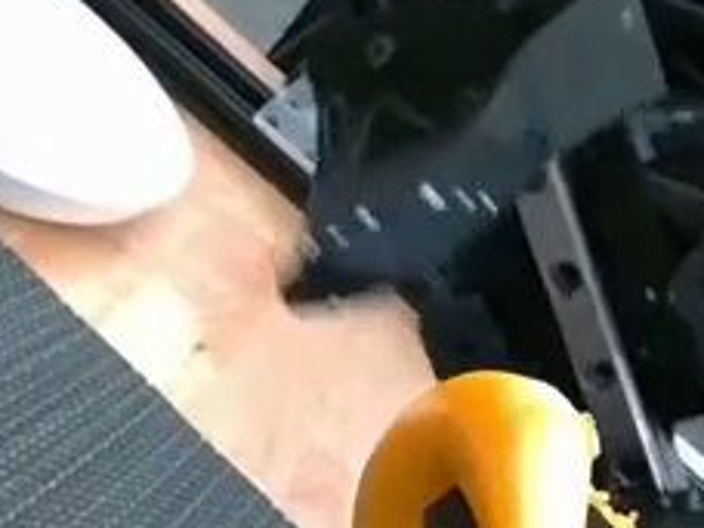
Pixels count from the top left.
Operator: Depth to the surface at (267,183), please. Answer in inches. Round it. Reply in plain English.
Robot: I'd say 23 in.
Operator: In this photo, does the surface at (687,10) lie less than 5.2 in from the point the shot was taken from? Return a boolean.
Robot: False
Operator: how far away is the surface at (322,467) from the camera in this shot
Answer in inches. Round it. Reply in plain English.
Robot: About 16 in from the camera.
Operator: Along the viewing direction, how far away is the surface at (63,273) in inches? Round it. Reply in plain English.
Robot: 15 in or so.
Operator: how far is the surface at (322,467) from the surface at (199,47) in real life
Answer in inches. Round it. Reply in plain English.
Robot: Close to 12 in.
Operator: What's the depth to the surface at (171,396) in inches? Round it. Reply in plain English.
Robot: I'd say 15 in.
Operator: Compute the depth of the surface at (199,47) in camera coordinates. Answer in inches. Round it. Reply in plain English.
Robot: It's roughly 25 in from the lens.
